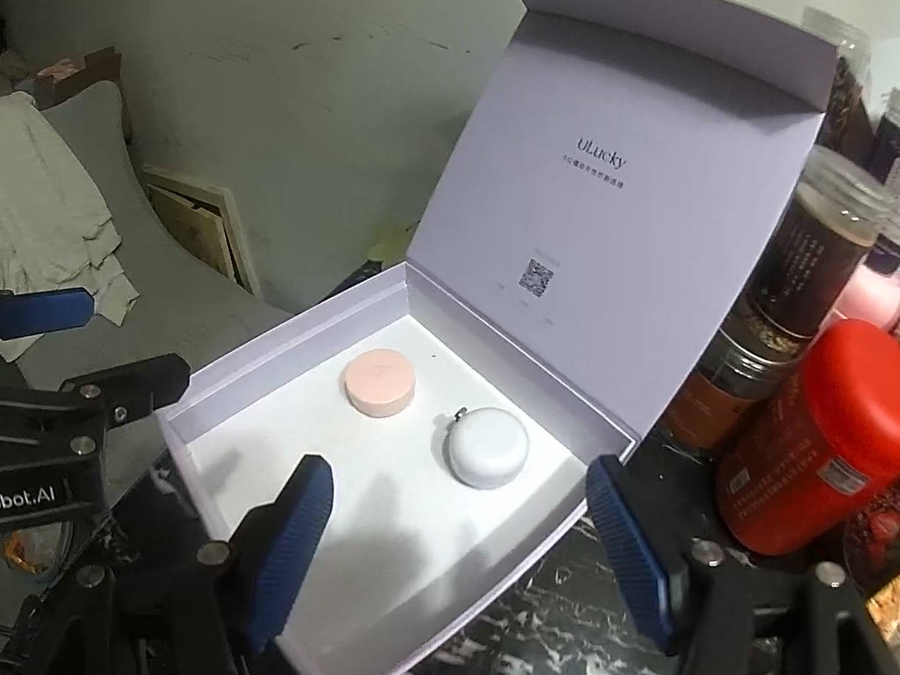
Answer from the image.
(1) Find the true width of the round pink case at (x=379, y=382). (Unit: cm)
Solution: 5.2 cm.
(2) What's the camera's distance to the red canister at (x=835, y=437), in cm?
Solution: 17.6 cm.
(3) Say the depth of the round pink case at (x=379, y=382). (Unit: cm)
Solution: 32.1 cm.
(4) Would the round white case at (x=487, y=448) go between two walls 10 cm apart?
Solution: Yep.
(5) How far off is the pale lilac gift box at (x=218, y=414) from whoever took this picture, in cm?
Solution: 30.4 cm.
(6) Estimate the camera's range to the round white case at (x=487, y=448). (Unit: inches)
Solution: 10.8 in.
